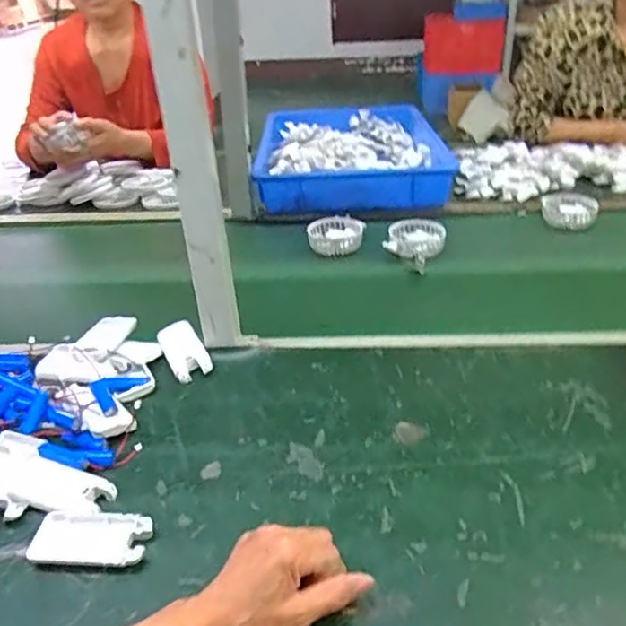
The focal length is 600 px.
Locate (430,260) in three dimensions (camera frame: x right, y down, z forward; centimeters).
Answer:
(17.9, -8.0, 91.0)

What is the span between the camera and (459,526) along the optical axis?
51.1 centimetres

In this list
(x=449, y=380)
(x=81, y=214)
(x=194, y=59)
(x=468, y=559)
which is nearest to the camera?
(x=468, y=559)

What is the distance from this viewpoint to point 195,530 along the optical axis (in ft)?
1.729

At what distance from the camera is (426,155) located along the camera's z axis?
116.4 centimetres

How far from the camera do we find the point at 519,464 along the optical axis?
563 mm

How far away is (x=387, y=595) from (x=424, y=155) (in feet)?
2.913

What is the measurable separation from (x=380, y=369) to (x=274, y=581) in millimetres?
313

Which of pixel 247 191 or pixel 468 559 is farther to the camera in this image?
pixel 247 191

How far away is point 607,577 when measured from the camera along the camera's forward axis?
1.535 ft

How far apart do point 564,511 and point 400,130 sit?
3.509 feet

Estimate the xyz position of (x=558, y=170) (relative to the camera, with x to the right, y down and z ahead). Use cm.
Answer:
(45.8, -26.5, 111.0)

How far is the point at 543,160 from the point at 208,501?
0.975 m

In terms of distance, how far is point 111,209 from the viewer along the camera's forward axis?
3.806 ft

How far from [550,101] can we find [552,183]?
0.304 m

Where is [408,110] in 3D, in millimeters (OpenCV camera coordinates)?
(223, -471, 1392)

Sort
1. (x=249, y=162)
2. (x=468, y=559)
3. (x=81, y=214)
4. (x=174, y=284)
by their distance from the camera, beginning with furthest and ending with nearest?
(x=81, y=214)
(x=249, y=162)
(x=174, y=284)
(x=468, y=559)

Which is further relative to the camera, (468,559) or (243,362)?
(243,362)

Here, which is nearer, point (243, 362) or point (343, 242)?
point (243, 362)

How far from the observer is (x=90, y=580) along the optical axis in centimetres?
49.1

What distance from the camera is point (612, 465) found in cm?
55.5

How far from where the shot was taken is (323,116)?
4.637ft

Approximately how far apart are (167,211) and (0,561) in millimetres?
734
